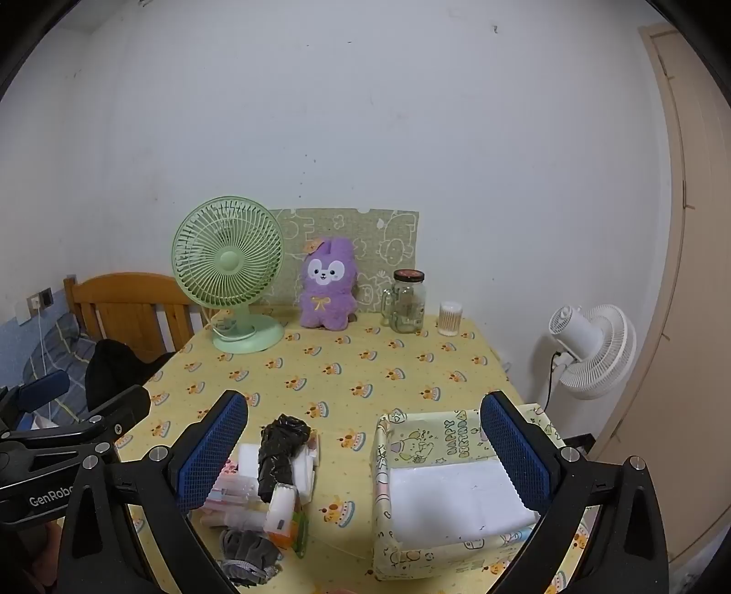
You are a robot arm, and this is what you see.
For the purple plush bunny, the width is 5 inches.
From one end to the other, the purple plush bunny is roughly 9 inches.
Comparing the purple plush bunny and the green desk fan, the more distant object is the purple plush bunny.
